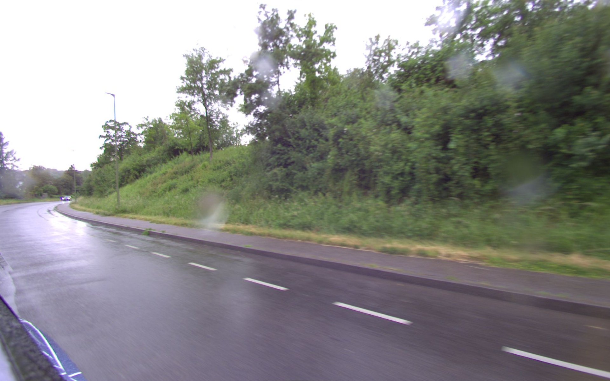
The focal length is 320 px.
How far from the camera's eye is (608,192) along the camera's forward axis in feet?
22.5

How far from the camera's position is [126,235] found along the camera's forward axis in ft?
40.1

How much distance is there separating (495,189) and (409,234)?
8.41 feet

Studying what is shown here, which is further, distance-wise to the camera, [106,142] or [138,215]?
[106,142]

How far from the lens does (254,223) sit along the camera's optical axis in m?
12.2

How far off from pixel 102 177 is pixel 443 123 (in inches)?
1533

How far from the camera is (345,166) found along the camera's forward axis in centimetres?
1196

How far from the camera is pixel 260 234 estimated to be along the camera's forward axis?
9914 millimetres

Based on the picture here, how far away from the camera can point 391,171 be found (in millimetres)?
9896

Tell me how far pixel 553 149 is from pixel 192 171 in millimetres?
23555

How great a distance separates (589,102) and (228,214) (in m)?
12.2

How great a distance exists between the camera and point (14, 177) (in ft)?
241

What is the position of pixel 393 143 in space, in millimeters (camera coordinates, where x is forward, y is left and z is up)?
(10584, -3120, 1506)

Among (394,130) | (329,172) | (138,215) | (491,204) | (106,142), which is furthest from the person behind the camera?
(106,142)

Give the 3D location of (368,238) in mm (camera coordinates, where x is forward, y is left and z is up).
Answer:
(8690, -1869, -1317)

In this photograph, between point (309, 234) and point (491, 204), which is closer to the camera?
point (491, 204)

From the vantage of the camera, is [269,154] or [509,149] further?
[269,154]

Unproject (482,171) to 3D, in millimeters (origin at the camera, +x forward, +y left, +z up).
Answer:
(8817, -5069, 476)

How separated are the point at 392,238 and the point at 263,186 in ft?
23.8

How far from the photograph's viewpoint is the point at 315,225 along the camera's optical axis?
10.1 m

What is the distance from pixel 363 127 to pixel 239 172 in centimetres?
982

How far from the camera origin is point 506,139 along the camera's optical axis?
332 inches

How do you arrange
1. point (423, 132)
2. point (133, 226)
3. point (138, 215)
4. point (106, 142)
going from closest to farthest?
point (423, 132) < point (133, 226) < point (138, 215) < point (106, 142)
